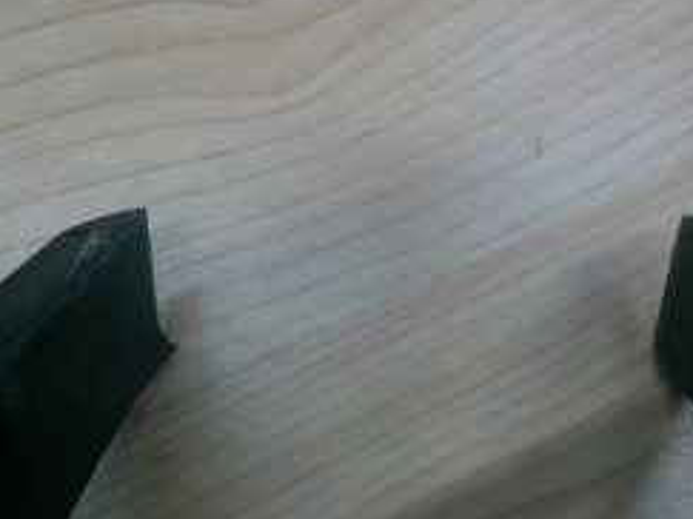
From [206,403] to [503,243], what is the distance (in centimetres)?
5.6

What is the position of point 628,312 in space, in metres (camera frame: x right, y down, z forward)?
(0.047, 0.009, 0.103)

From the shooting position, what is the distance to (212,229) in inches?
4.32

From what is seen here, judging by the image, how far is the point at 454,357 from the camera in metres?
0.101

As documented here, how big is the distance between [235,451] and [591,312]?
0.062 m

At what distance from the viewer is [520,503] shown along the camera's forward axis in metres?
0.092

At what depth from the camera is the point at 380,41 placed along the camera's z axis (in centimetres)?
12.7

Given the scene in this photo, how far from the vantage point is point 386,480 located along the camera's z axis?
93 mm

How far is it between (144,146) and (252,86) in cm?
2.4

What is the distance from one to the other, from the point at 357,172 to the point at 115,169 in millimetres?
45

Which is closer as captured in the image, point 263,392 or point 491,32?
point 263,392

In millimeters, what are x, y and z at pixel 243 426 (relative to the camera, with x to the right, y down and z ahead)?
(-16, 25, 96)

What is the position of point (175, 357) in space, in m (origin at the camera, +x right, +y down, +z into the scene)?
(-0.028, 0.016, 0.101)

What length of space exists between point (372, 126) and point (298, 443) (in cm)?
5.9

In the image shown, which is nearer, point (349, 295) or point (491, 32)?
point (349, 295)

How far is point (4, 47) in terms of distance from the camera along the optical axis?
5.00 inches

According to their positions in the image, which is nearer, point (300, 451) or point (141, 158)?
point (300, 451)

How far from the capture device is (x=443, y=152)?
11.6 cm

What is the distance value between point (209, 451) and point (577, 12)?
114mm

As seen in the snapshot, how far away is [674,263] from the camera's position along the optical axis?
0.274 ft

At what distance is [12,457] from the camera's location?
2.42 inches
